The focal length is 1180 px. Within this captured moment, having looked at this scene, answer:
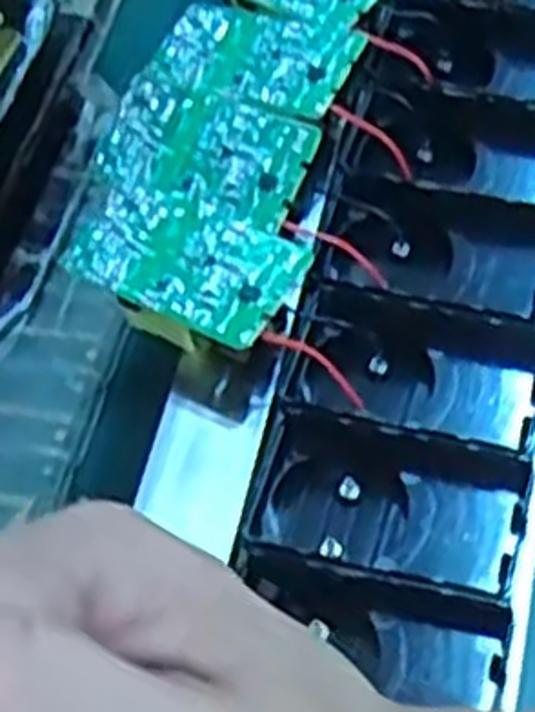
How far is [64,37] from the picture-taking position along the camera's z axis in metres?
0.473

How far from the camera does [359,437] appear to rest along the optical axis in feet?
1.050

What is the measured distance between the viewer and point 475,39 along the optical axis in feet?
1.351

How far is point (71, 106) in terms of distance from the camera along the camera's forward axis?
49.1 cm

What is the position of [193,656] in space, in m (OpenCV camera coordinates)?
(-0.010, 0.042, 0.164)

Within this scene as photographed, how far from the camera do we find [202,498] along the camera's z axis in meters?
0.348

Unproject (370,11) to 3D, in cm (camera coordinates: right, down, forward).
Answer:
(3.5, -11.1, 40.3)

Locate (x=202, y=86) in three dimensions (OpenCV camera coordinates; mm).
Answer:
(-19, -81, 380)

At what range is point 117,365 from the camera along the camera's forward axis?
0.426 metres

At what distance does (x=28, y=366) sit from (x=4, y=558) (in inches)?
9.98

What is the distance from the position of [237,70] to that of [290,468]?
13.2 cm

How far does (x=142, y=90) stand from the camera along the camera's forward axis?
1.250ft

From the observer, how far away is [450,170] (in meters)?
0.398

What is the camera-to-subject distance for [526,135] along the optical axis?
389 mm

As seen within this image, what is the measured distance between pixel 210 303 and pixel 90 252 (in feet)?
0.136

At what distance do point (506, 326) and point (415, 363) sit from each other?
30mm

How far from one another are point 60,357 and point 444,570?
16.8 centimetres
